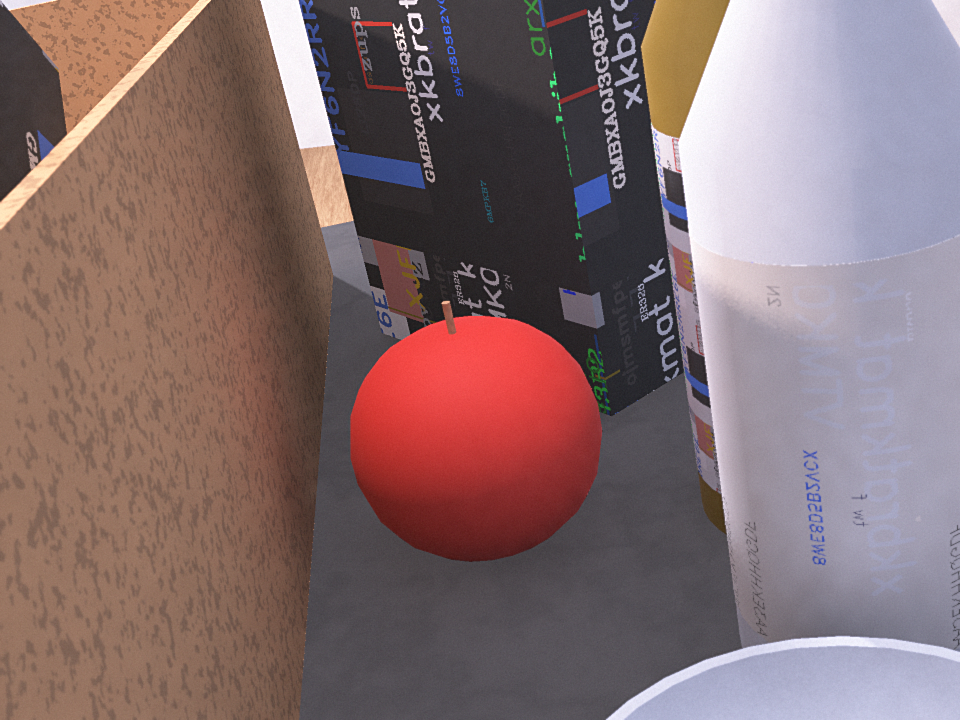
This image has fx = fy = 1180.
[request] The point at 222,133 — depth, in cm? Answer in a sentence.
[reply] Seen from the camera, the point at 222,133 lies at a depth of 40 cm.
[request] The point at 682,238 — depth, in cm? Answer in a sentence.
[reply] Seen from the camera, the point at 682,238 lies at a depth of 33 cm.
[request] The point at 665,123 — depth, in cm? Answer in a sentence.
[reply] Seen from the camera, the point at 665,123 lies at a depth of 31 cm.
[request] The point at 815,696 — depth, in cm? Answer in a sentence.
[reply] Seen from the camera, the point at 815,696 lies at a depth of 26 cm.
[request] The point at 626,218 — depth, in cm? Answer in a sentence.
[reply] Seen from the camera, the point at 626,218 lies at a depth of 43 cm.
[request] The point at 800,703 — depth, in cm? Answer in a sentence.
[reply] Seen from the camera, the point at 800,703 lies at a depth of 26 cm.
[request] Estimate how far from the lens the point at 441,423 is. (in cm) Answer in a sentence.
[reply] From where the picture was taken, the point at 441,423 is about 34 cm away.
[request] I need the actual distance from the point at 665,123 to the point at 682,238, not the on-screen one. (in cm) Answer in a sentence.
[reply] Measured in 3D, the distance from the point at 665,123 to the point at 682,238 is 3 cm.
